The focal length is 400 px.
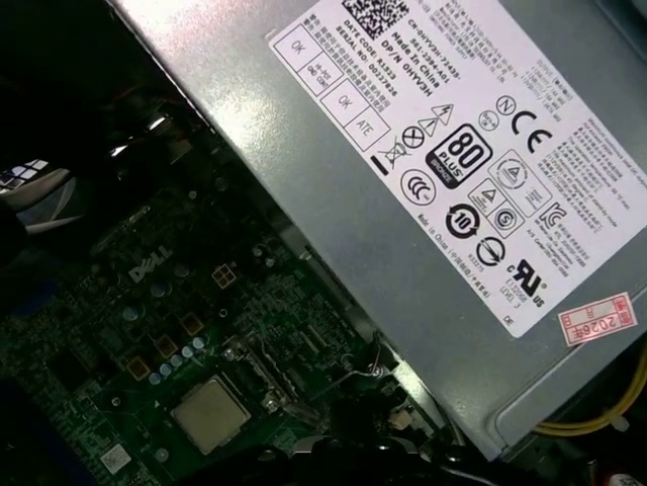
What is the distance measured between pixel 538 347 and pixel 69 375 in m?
0.231

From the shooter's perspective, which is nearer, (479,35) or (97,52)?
(479,35)

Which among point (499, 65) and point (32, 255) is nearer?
point (499, 65)

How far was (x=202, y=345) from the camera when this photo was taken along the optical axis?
211 millimetres

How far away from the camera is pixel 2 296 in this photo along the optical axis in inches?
6.30

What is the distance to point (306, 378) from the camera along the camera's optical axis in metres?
0.220

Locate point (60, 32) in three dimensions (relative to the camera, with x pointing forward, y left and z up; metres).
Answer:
(0.117, 0.078, 0.064)

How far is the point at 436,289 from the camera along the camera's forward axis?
80 mm

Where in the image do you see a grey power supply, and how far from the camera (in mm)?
(455, 153), 81 mm

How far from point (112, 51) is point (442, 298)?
0.132 meters

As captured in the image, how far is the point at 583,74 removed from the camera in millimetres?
82

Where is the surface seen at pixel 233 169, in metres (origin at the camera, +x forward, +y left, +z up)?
(0.224, 0.051, 0.044)

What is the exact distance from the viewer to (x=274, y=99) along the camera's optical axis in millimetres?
80

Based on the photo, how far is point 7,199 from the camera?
0.429 feet

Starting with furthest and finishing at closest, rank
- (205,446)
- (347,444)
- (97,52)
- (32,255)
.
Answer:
(205,446) > (32,255) > (97,52) > (347,444)

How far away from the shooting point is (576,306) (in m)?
0.080

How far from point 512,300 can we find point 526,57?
5.0 centimetres
